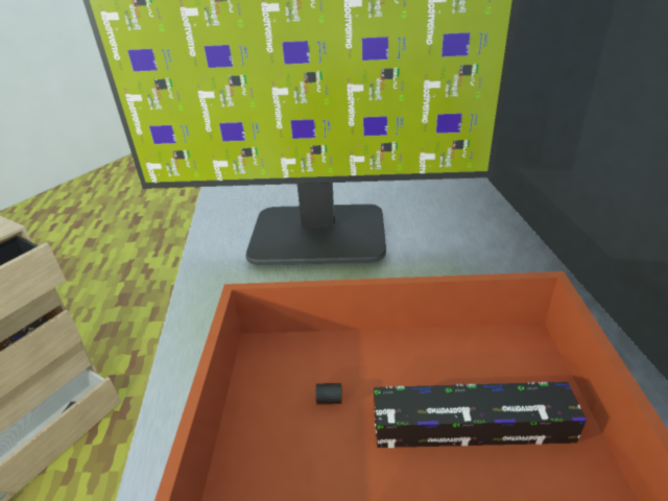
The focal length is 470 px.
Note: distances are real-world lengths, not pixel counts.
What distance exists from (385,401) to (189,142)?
1.540ft

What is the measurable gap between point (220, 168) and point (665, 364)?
0.704m

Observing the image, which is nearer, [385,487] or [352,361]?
[385,487]

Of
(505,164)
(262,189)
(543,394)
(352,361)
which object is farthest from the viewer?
(505,164)

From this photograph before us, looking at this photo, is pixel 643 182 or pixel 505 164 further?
pixel 505 164

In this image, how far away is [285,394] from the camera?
510 millimetres

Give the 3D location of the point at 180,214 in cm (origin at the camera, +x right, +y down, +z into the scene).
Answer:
(-86.9, -20.3, 263.3)

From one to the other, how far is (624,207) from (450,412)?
47.9 cm

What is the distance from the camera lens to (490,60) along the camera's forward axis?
0.611 metres

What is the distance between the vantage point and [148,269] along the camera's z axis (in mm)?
2204

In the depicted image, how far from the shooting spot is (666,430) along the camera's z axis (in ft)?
1.219

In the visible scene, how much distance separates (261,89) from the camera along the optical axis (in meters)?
0.643

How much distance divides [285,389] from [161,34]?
476mm

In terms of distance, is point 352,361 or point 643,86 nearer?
point 352,361

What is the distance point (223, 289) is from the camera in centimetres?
55.1

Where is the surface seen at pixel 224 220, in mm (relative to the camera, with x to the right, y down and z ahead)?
(-195, -53, 835)

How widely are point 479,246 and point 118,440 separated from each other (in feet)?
4.267

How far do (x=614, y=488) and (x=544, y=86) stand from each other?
2.392 feet

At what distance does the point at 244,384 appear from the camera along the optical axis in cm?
52.3

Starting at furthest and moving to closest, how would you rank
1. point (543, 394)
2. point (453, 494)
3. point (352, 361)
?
1. point (352, 361)
2. point (543, 394)
3. point (453, 494)

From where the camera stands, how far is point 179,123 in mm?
675

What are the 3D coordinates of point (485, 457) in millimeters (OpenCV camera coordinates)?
(142, 194, 437)

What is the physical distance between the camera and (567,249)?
874 millimetres
